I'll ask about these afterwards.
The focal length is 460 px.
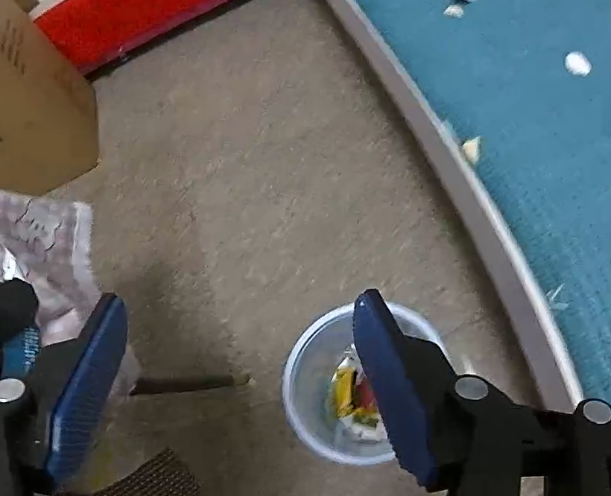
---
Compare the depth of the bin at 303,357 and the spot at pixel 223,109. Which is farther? The spot at pixel 223,109 sits farther back.
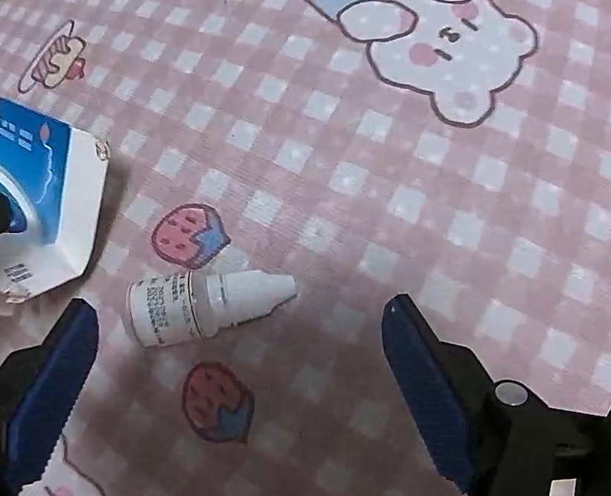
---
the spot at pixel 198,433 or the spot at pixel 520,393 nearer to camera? It's the spot at pixel 520,393.
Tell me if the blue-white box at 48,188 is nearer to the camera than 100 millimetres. No
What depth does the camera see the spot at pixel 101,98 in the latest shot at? Looks like 207 millimetres.
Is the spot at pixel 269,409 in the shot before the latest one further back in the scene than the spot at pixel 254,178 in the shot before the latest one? No
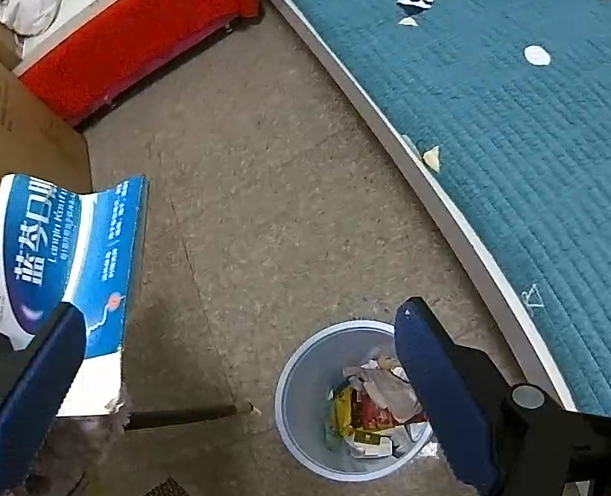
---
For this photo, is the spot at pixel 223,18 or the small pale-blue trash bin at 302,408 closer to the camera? The small pale-blue trash bin at 302,408.
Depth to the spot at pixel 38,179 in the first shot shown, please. 1231 millimetres from the camera.
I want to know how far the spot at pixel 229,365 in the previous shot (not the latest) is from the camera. Its depth is about 162 millimetres.
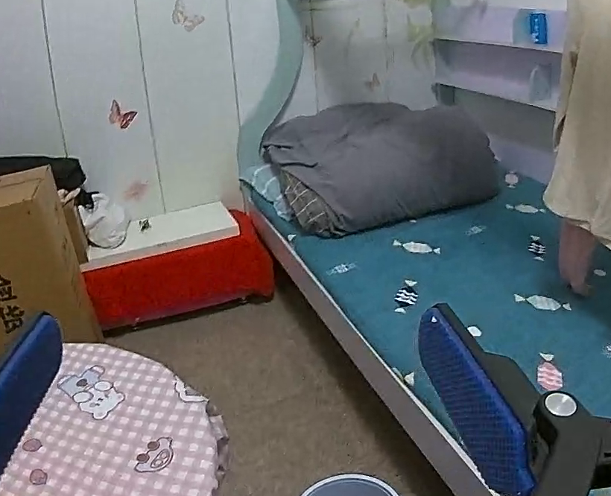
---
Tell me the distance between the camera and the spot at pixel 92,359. Looks like 740 millimetres.
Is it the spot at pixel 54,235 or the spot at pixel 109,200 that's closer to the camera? The spot at pixel 54,235 is nearer the lens.
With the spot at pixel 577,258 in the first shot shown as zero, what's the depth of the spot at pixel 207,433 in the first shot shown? Depth difference is 455 millimetres.
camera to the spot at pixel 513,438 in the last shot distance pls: The spot at pixel 513,438 in the last shot sits about 76 millimetres away.
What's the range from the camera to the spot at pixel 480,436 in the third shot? It's about 75 millimetres away.
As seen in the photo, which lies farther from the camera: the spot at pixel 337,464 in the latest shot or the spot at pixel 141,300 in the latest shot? Probably the spot at pixel 141,300 in the latest shot.
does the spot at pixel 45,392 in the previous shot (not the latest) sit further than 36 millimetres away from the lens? Yes
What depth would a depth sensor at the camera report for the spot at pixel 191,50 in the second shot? About 203 millimetres from the camera.
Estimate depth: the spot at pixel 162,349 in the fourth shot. That's 1803 millimetres.
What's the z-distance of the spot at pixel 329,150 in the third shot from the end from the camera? Depth: 176 millimetres.
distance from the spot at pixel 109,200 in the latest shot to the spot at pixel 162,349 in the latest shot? It's about 672 millimetres.
